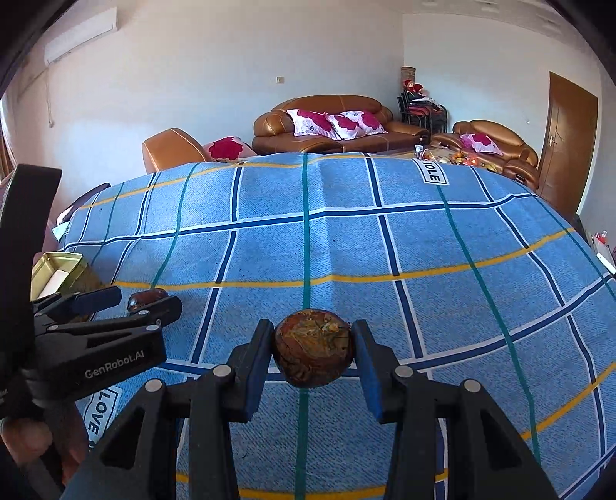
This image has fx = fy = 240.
Q: Would shoving the blue checked cloth at pixel 452,259 rightward bring it closer to the middle of the picture?
A: No
Q: With the camera turning leftward, would whatever is at the centre of the current view leave the shot earlier or later than the blue checked cloth at pixel 452,259?
A: Later
